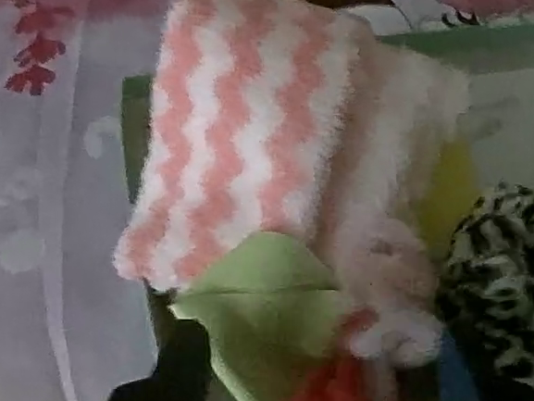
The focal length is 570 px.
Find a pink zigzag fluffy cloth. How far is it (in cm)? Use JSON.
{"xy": [299, 126], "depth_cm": 14.4}
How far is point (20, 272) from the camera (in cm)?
18.8
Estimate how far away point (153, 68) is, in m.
0.252
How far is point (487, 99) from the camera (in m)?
0.261
